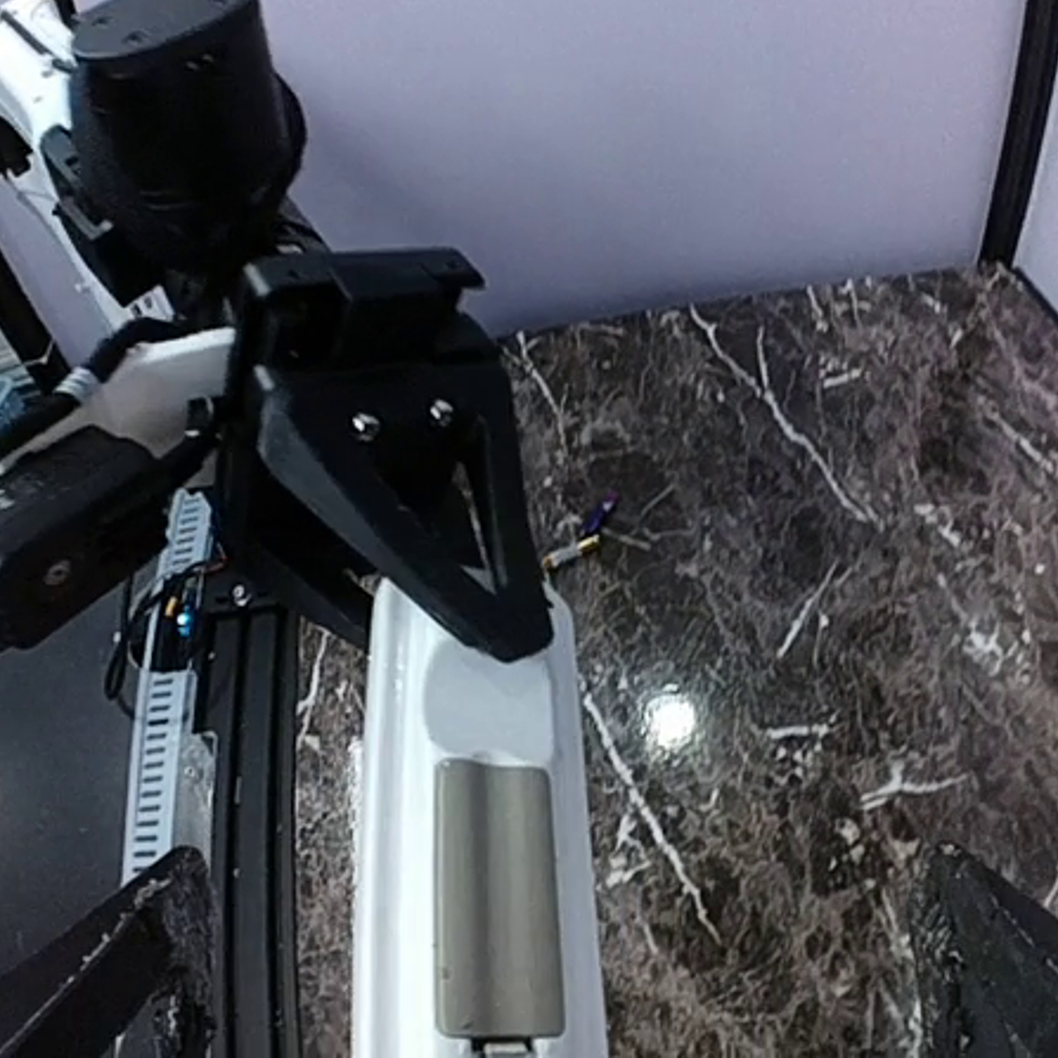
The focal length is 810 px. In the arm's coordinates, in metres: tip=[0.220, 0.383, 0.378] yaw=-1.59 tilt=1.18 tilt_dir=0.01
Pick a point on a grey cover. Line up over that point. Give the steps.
Grey cover: pixel (495, 893)
Spot straight below the gripper: (581, 968)
Gap right in the picture ≈ -0.016 m
Gap up in the picture ≈ 0.014 m
Picture right, in the arm's axes = (cos(yaw), sin(yaw)) = (cos(-1.59), sin(-1.59)) = (-0.019, -1.000)
Picture up, in the arm's axes = (-sin(yaw), cos(yaw)) = (1.000, -0.019)
Move = gap right · picture right + gap up · picture up = -0.016 · (-0.019, -1.000) + 0.014 · (1.000, -0.019) = (0.014, 0.016) m
New position = tip + move = (0.220, 0.383) + (0.014, 0.016) = (0.234, 0.399) m
Distance to move = √(0.014² + 0.016²) = 0.021 m
Lined up before moving (within 0.02 m)? 0.021 ≥ 0.02, so no
